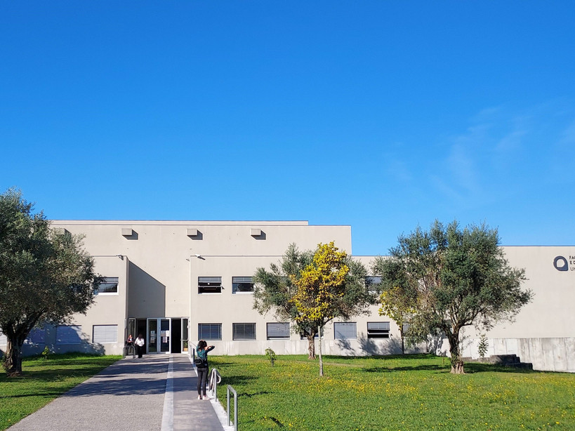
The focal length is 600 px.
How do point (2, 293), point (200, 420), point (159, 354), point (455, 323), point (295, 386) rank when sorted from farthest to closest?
point (159, 354), point (455, 323), point (295, 386), point (2, 293), point (200, 420)

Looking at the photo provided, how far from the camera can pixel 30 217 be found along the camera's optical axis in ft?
60.8

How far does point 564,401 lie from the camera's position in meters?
15.6

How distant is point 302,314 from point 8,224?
47.1ft

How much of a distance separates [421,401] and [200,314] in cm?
2647

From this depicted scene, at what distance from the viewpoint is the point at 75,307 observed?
1093 inches

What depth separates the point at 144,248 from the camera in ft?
144

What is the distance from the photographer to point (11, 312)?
17518 mm

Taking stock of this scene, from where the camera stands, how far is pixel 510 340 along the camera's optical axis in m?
34.6

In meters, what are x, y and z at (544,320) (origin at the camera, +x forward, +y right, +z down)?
(45.34, 18.31, 7.53)

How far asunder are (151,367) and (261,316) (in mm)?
13375

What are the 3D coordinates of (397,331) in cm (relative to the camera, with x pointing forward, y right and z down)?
(4251, 746, 800)

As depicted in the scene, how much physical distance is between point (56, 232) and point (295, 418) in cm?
1749

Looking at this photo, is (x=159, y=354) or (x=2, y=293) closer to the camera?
(x=2, y=293)

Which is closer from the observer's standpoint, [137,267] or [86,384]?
[86,384]

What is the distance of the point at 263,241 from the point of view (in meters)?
46.0

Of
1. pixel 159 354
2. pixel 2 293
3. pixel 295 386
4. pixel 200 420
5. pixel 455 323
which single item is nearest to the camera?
pixel 200 420

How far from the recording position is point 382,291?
26688mm

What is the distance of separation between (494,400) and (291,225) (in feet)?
104

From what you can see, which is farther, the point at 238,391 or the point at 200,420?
the point at 238,391

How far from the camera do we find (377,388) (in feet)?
59.6

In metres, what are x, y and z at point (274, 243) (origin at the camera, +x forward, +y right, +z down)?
(46.08, -1.04, 2.17)

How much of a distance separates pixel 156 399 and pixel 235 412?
6747 mm
